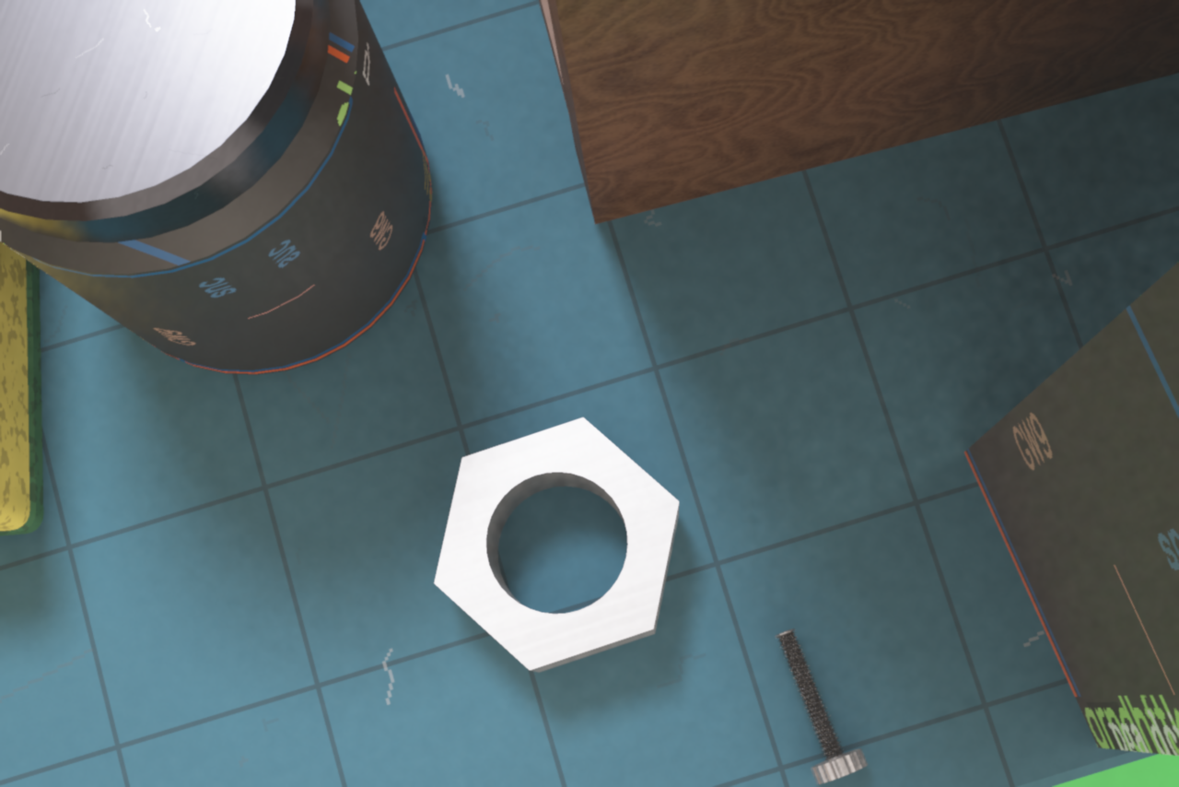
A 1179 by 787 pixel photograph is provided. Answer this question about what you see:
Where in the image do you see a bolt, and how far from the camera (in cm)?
(818, 715), 30.5 cm

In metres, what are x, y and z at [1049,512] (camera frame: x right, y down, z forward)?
(0.073, 0.019, 0.275)

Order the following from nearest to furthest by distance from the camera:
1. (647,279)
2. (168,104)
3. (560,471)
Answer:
(168,104)
(560,471)
(647,279)

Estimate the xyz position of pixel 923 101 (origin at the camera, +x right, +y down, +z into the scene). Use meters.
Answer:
(0.059, -0.052, 0.306)

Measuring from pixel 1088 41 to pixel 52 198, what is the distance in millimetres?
174

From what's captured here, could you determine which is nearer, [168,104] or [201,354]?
[168,104]

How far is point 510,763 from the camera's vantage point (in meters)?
0.31

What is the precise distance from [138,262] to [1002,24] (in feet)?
0.46

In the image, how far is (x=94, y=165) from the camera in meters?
0.23

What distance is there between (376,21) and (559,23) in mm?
114

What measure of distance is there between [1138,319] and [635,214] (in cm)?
14.3

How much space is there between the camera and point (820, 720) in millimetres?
305

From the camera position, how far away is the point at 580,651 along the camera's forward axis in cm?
29.5

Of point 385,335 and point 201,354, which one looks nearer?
point 201,354

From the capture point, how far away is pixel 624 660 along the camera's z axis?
315 mm

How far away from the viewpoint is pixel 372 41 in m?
0.27

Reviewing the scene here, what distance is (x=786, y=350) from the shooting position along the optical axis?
0.32 m

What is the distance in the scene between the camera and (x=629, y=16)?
0.774 feet
